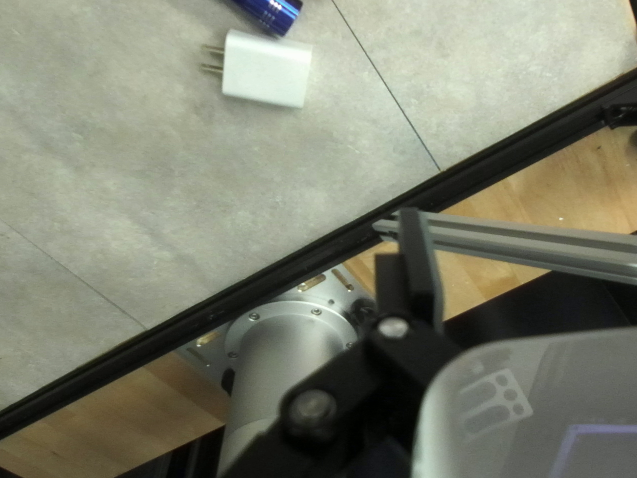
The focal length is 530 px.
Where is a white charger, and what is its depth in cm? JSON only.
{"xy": [263, 70], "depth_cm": 32.5}
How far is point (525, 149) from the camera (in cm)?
38.3
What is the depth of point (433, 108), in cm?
37.5
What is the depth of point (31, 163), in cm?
37.6
